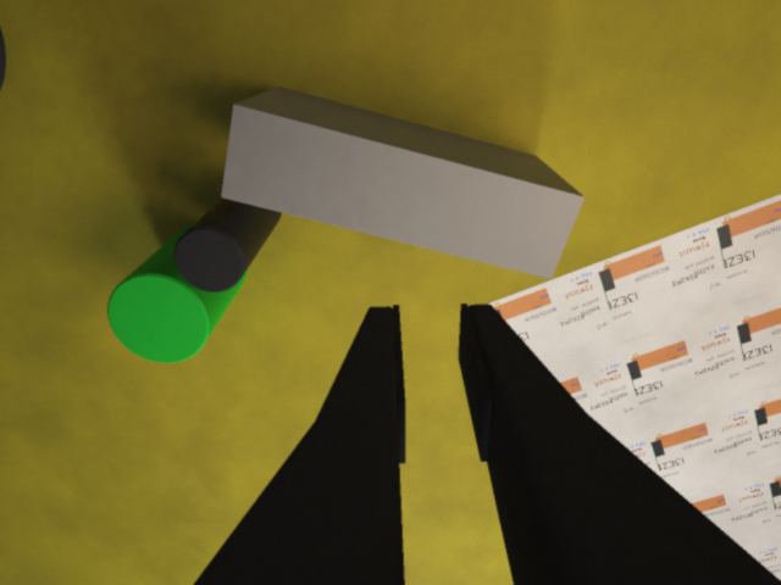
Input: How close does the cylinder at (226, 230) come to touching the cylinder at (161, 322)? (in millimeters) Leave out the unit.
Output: 7
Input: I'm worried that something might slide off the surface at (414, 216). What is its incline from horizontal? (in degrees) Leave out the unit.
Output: 0
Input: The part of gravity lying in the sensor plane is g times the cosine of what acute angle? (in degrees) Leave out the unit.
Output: 66
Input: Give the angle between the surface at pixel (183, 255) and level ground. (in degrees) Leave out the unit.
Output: 0
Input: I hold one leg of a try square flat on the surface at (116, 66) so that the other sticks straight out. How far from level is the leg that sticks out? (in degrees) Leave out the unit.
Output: 90
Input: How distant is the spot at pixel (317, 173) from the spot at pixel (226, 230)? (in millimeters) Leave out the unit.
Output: 45
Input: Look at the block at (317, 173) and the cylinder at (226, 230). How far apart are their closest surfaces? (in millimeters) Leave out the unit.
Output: 14
